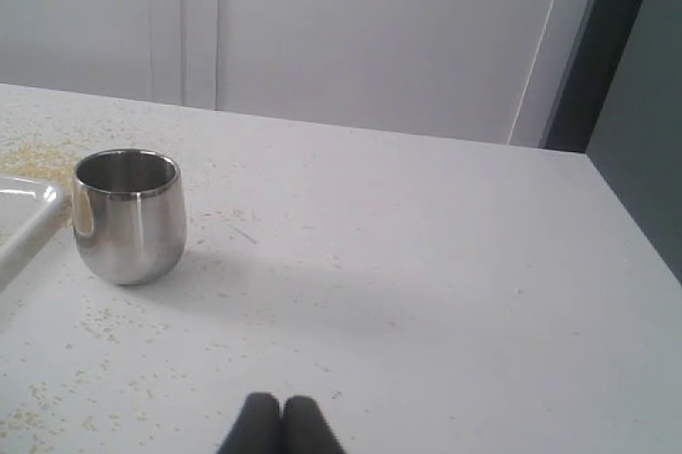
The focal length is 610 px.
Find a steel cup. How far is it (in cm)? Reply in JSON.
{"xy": [130, 216], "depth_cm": 38.6}
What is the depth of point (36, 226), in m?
0.473
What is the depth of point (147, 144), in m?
0.634
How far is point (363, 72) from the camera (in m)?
1.000
